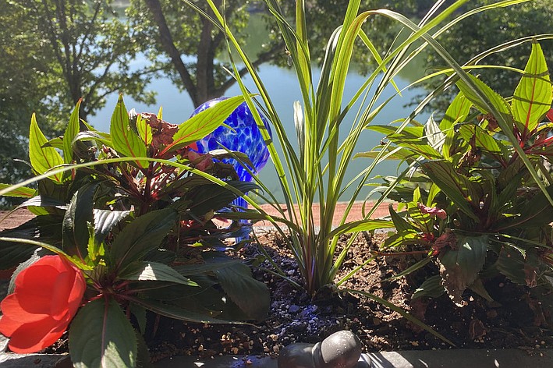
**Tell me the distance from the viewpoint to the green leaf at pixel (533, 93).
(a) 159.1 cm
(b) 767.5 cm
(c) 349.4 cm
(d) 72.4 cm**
(d)

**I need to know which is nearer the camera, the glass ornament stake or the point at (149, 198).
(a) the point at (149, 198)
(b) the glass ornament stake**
(a)

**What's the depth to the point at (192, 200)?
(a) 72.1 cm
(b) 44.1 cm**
(a)

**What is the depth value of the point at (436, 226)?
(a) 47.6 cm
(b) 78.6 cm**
(b)

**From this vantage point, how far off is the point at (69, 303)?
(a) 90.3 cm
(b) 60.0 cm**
(b)

